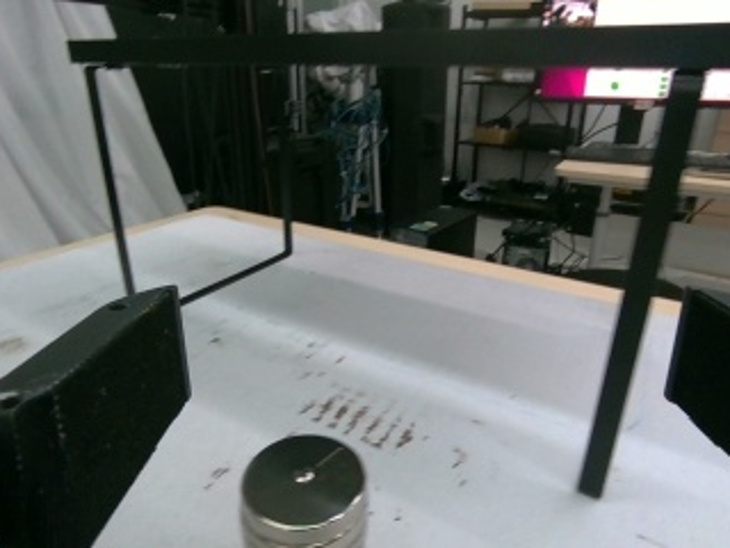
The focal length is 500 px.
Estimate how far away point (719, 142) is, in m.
2.058
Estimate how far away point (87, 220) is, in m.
1.787
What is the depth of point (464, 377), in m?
0.349
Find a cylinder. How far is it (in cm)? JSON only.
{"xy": [304, 487], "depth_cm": 15.4}
